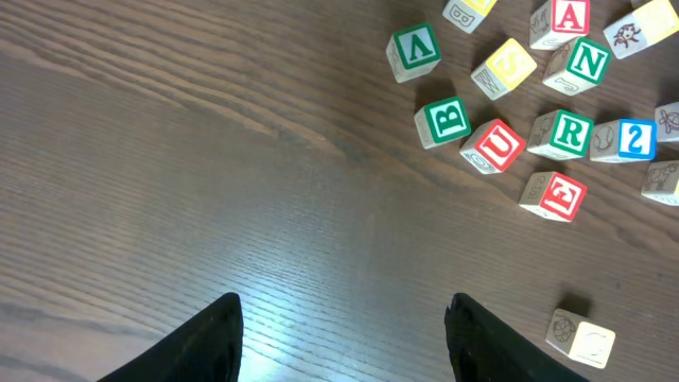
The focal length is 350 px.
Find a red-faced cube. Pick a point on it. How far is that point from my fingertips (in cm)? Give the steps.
Where the fingertips would meet: pixel (338, 313), depth ≈ 9.5 cm
Red-faced cube: pixel (493, 146), depth ≈ 25.8 cm
Ahead = object depth - fingertip depth = 25.8 - 9.5 = 16.3 cm
Right of the fingertips ≈ 11.5 cm
Down from the fingertips ≈ -6.7 cm
Straight-line distance = √(ahead² + right² + down²) = √(16.3² + 11.5² + (-6.7)²) = 21.0 cm
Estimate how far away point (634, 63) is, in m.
0.29
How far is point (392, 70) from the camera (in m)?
0.29
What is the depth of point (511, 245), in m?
0.29
